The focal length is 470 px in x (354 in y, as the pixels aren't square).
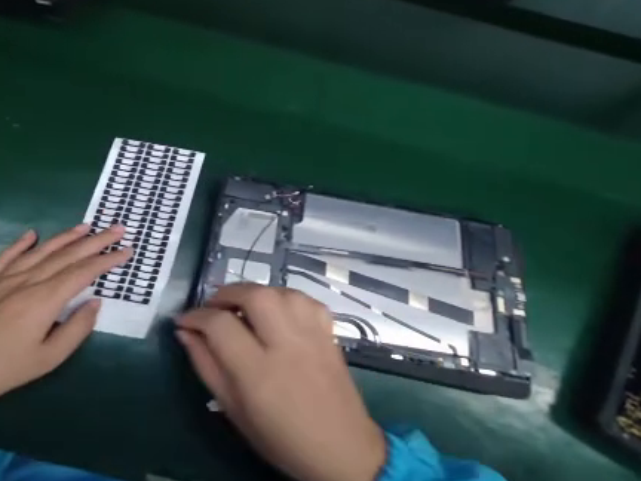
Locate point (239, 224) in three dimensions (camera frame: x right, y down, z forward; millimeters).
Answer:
(-59, -16, 347)

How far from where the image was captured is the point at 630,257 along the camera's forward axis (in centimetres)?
51.9

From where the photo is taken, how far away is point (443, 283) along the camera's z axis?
405mm

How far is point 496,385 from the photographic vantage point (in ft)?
1.316

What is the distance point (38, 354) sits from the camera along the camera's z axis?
24.3cm

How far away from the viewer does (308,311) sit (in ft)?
1.159

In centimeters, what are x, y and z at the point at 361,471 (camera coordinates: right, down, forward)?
(1.6, 17.1, 32.6)

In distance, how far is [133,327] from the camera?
300 mm

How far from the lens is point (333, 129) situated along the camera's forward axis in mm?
462

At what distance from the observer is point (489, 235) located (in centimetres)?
43.2

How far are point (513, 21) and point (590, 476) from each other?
584mm

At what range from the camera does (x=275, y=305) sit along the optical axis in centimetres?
34.5

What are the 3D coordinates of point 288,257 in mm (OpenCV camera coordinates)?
(-25, 16, 358)
